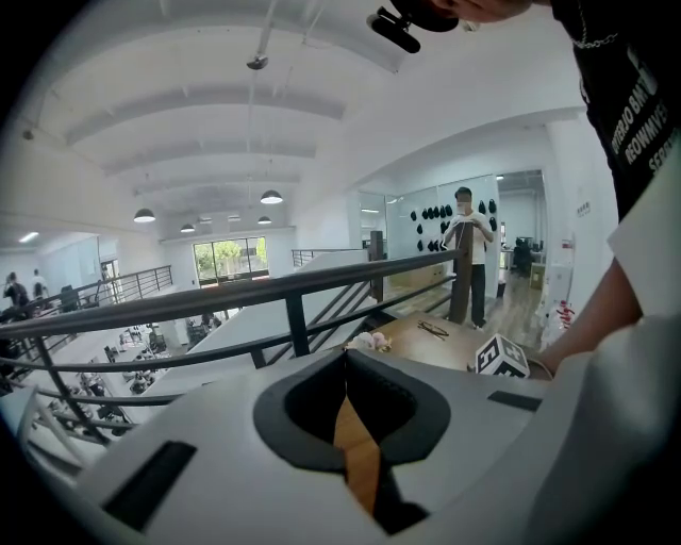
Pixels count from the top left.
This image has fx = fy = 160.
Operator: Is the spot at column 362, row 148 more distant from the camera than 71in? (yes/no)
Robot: Yes.
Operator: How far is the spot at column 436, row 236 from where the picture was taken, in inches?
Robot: 135.6in.
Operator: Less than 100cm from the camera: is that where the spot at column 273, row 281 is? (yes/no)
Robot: Yes.
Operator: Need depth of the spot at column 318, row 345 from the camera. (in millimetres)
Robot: 2139mm.
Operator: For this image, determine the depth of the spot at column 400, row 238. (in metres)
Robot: 4.349m.
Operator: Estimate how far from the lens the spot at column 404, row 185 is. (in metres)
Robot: 3.776m.
